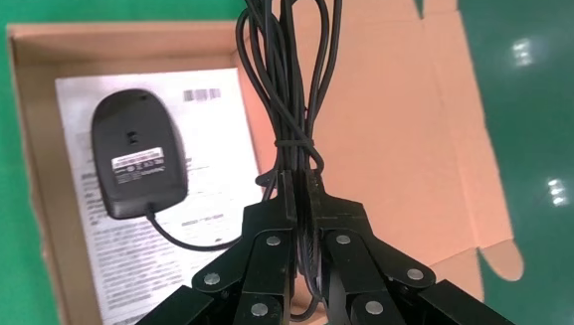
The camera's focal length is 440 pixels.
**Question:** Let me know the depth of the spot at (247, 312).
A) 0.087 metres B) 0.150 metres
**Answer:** A) 0.087 metres

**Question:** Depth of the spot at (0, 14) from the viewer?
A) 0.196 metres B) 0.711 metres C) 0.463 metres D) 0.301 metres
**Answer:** D) 0.301 metres

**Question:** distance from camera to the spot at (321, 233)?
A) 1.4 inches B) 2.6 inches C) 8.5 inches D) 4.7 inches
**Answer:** D) 4.7 inches

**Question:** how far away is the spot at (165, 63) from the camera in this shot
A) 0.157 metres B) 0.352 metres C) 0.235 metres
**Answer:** B) 0.352 metres

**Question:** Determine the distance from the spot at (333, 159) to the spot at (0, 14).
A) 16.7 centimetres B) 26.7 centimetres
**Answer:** B) 26.7 centimetres

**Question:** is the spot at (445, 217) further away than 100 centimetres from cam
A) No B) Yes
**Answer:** A) No

